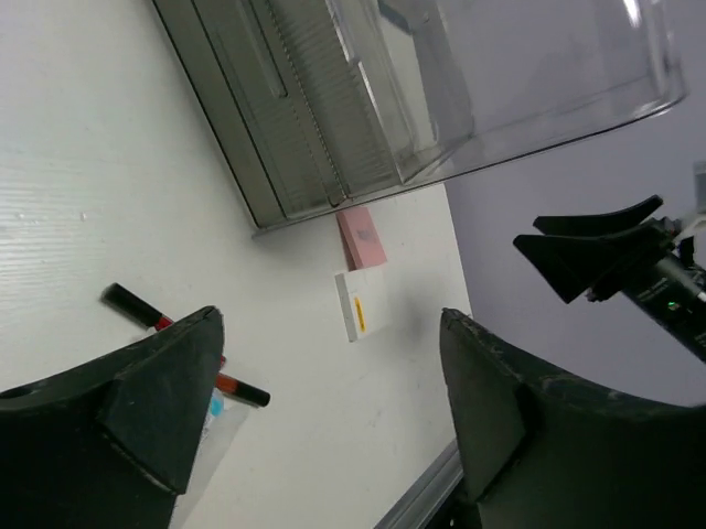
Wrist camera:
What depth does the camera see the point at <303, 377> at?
16.5 inches
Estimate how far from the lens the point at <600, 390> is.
3.1 inches
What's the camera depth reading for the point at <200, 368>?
4.9 inches
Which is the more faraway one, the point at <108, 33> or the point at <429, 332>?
the point at <429, 332>
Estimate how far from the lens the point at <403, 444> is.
21.1 inches
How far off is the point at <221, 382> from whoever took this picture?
13.3 inches
